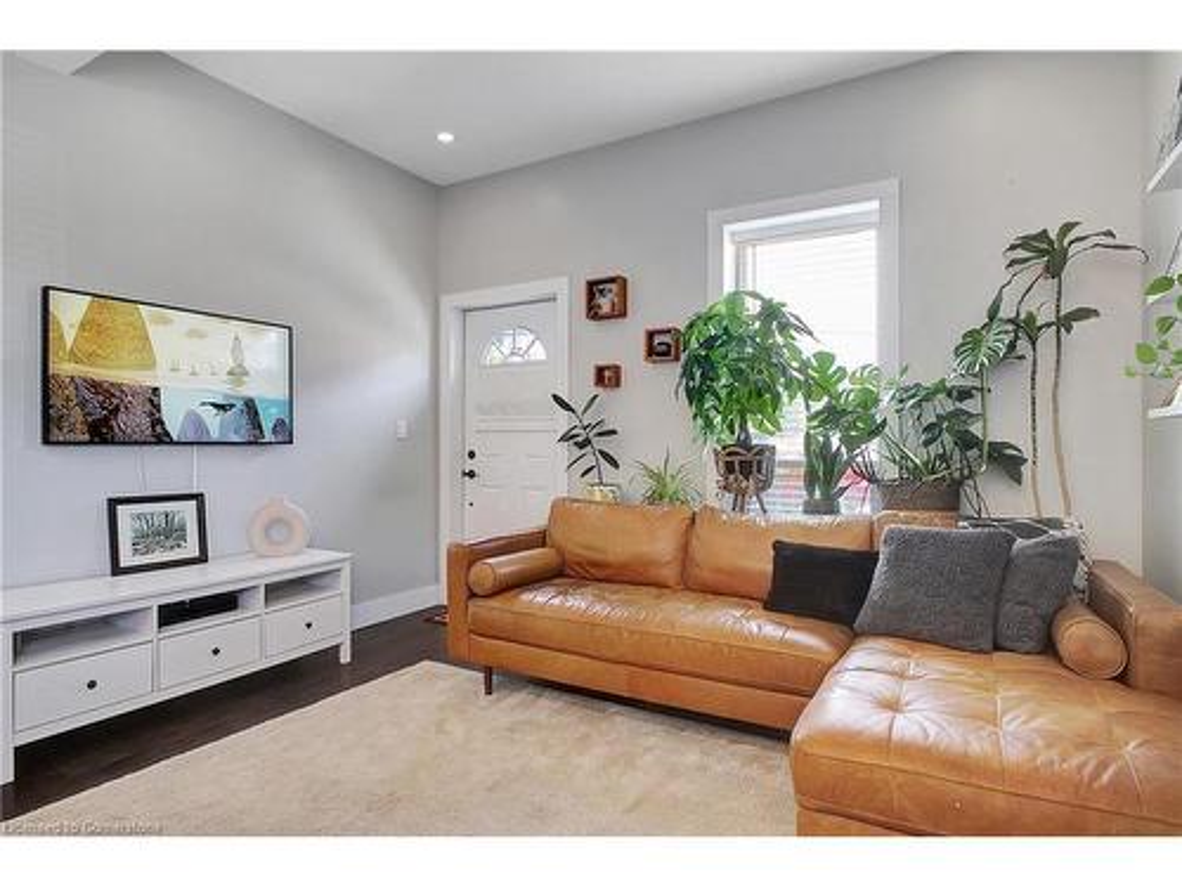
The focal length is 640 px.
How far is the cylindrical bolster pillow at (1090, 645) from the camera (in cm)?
177.7
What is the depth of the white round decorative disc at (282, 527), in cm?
324.9
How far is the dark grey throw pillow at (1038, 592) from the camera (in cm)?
198.0
